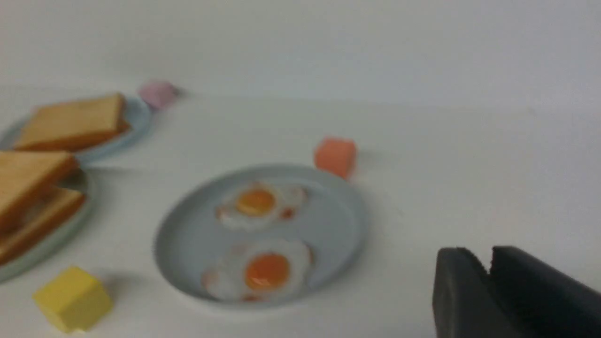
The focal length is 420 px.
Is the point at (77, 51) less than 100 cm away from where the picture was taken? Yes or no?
yes
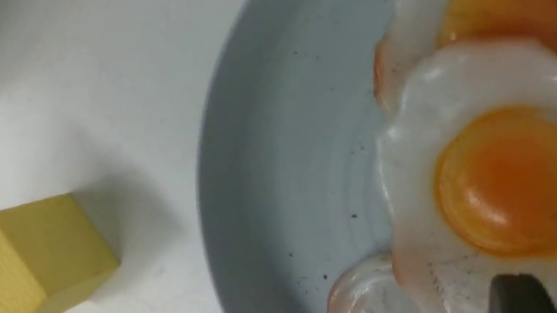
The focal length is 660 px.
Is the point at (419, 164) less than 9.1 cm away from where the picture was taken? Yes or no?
no
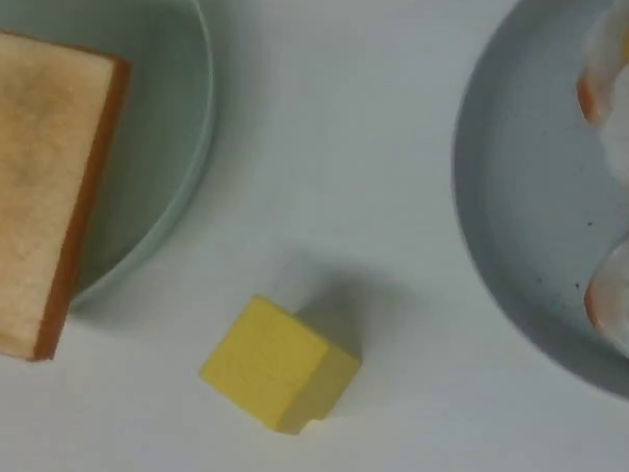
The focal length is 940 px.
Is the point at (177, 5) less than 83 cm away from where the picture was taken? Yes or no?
yes
